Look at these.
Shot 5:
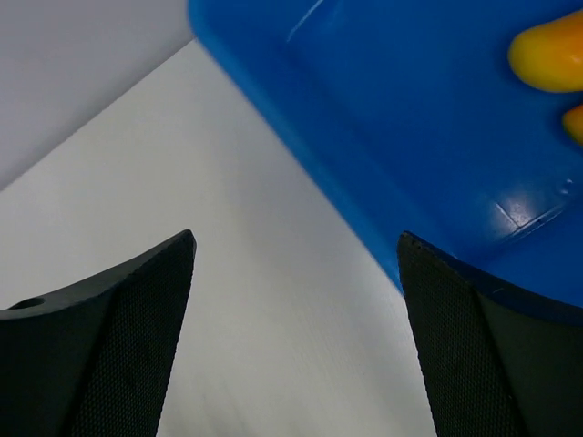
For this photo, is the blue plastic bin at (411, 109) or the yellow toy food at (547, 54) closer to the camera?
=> yellow toy food
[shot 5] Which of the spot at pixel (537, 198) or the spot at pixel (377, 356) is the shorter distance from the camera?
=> spot at pixel (537, 198)
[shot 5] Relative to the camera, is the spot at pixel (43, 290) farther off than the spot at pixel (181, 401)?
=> yes
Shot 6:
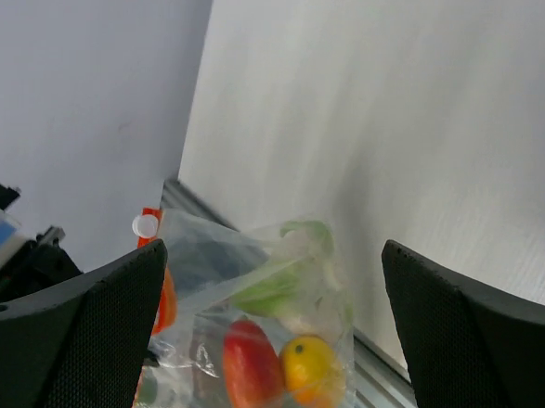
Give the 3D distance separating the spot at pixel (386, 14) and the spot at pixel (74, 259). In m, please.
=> 0.813
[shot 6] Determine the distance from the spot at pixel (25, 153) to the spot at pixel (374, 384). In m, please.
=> 0.724
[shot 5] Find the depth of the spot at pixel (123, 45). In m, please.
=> 0.393
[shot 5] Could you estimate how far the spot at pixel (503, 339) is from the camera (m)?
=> 0.074
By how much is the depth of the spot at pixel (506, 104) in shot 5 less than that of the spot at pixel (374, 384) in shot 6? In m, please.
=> 0.107
